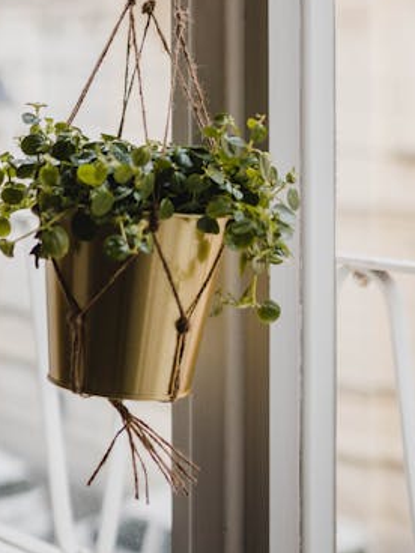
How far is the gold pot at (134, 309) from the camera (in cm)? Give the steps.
Opposite edges: (171, 216), (171, 403)
Actual size: about 14.9 cm
Size in pixels = 403 - 216 = 187 px
Focal length: about 830 px
Depth = focal length * actual size / size in pixels = 830 * 14.9 / 187 = 66.1 cm
